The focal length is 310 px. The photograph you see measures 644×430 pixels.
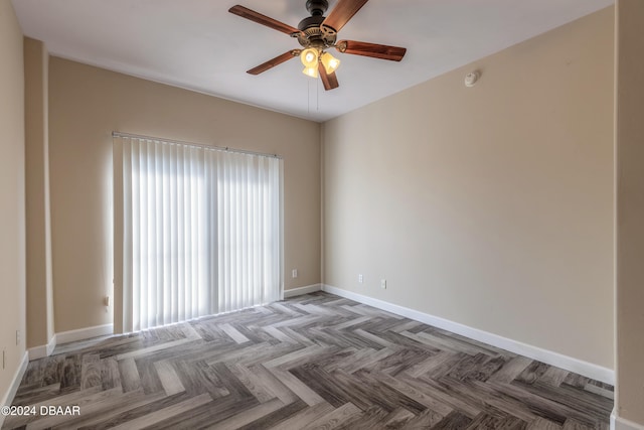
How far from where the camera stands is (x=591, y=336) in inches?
97.3

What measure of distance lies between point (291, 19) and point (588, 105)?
2.47 m

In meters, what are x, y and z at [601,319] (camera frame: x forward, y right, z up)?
(2.42, 2.19, -0.82)

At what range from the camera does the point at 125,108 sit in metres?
3.42

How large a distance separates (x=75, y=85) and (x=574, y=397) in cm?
517

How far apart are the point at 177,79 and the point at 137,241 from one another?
1.90 meters

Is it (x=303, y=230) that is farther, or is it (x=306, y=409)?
(x=303, y=230)

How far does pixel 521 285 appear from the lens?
9.34 ft

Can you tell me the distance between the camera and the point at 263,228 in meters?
4.46

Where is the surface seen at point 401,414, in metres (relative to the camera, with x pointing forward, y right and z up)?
(2.08, 0.54, -1.35)

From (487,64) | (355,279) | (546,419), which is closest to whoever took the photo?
(546,419)

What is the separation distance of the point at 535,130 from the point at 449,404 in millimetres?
2392

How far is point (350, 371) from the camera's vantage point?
2.63 metres

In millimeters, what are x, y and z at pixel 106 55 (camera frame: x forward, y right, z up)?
(3025, -2122, 1563)

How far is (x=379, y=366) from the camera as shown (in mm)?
2715

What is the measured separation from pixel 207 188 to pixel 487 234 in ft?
10.7

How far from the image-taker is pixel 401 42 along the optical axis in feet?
9.08

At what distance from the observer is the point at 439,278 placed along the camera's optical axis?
352 centimetres

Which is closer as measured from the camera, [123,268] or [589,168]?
[589,168]

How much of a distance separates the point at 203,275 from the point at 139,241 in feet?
2.82

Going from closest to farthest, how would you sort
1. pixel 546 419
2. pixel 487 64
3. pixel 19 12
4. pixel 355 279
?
pixel 546 419 < pixel 19 12 < pixel 487 64 < pixel 355 279

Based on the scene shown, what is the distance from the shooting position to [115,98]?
11.0 feet

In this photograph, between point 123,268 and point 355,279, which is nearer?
point 123,268
